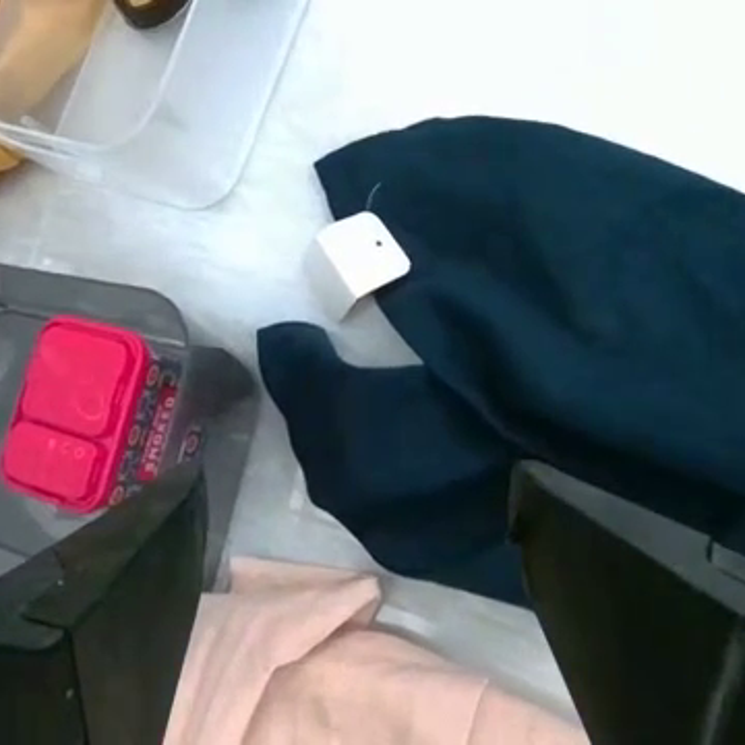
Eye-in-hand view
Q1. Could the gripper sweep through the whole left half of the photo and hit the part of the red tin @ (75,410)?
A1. yes

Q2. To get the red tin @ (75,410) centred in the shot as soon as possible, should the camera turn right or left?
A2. left

